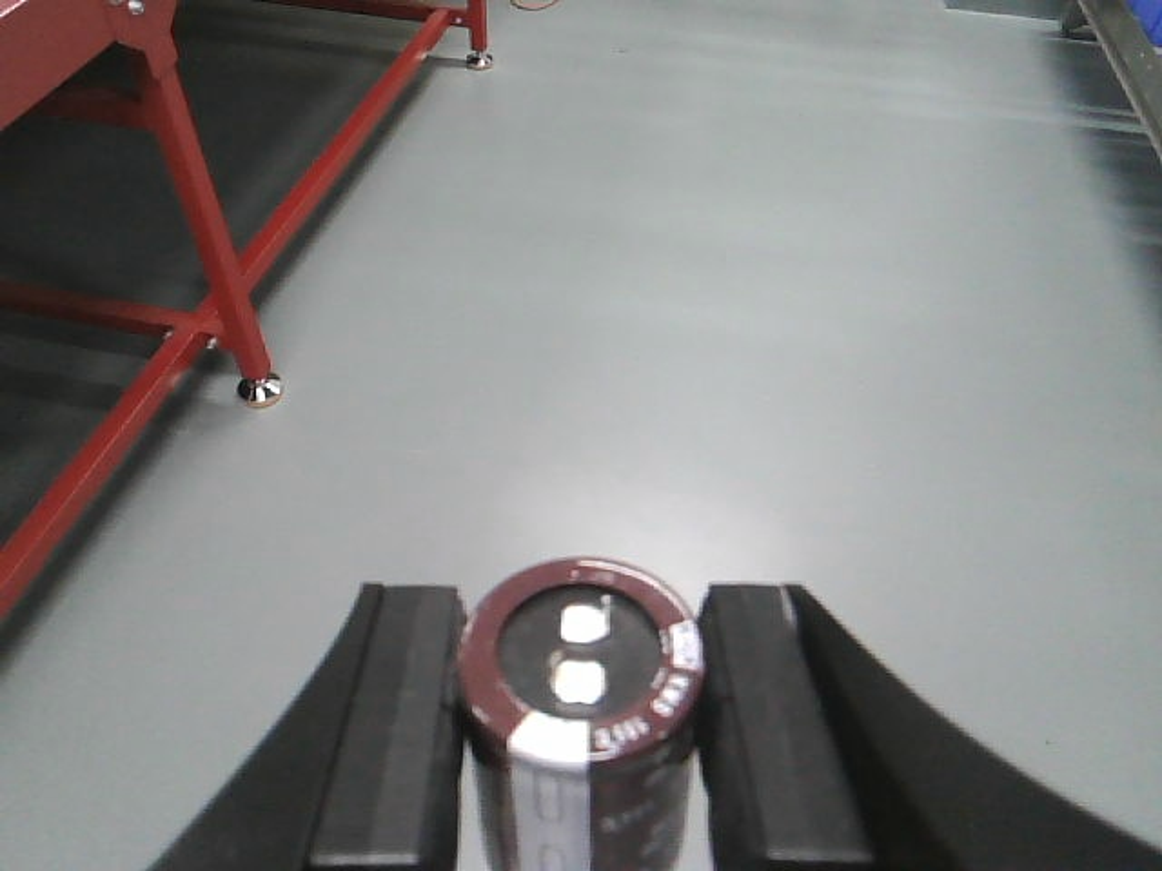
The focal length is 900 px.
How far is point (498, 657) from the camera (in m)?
0.114
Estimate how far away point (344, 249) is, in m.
1.866
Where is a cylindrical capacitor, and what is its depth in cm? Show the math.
Pixel: (583, 648)
Endpoints: (469, 714), (689, 714)
Apparent span = 689 − 469 = 220 px
Physical span ≈ 2.7 cm
Depth = focal length × physical span / apparent span = 900 × 2.7 / 220 = 11.0 cm
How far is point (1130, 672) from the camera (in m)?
1.260
